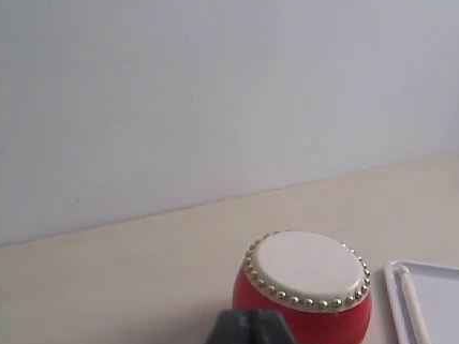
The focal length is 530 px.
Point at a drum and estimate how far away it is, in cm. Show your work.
Position in the image: (305, 274)
Edge pixels: (251, 246), (365, 334)
Apparent size = √((365 - 251)² + (334 - 246)²) = 144 px
Physical size ≈ 13.4 cm
Depth = focal length · physical size / apparent size = 530 · 13.4 / 144 = 49.3 cm
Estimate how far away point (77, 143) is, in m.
0.62
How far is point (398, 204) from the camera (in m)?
0.85
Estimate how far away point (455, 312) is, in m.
0.63
